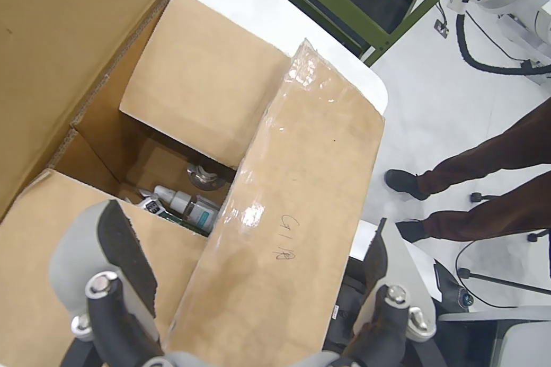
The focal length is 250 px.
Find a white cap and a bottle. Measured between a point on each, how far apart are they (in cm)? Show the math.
White cap: at (177, 199), depth: about 31.4 cm
Bottle: at (201, 212), depth: about 31.5 cm
Offset across the image: about 3.4 cm
Depth offset = 31.5 - 31.4 = 0.1 cm
Total distance = sqrt(offset across the image^2 + depth offset^2) = sqrt(3.4^2 + 0.1^2) = 3.4 cm
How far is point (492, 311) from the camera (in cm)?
52.6
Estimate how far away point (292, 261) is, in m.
0.20
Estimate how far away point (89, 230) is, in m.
0.09
